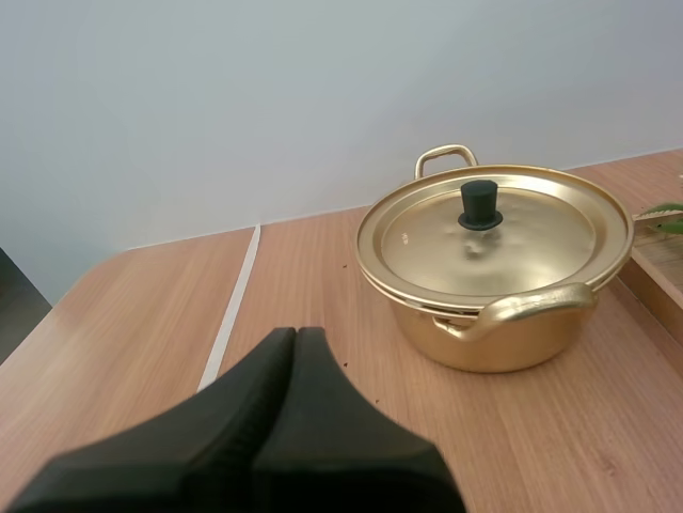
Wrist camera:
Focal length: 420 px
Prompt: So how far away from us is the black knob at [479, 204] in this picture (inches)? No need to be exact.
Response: 10 inches

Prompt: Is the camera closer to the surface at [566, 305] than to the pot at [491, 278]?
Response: Yep

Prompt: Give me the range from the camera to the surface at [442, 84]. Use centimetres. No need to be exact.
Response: 42 centimetres

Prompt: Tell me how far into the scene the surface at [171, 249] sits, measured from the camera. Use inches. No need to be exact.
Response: 20 inches

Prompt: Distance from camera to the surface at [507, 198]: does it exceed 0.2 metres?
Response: Yep

